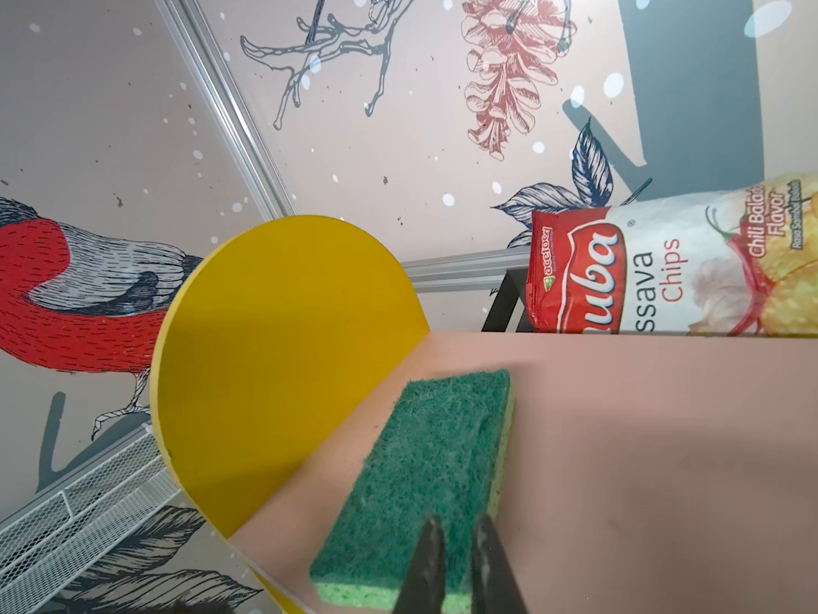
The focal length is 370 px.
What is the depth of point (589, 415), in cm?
19.6
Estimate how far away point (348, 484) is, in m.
0.21
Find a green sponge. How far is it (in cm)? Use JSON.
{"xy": [435, 460], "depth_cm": 17.6}
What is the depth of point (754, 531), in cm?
12.9
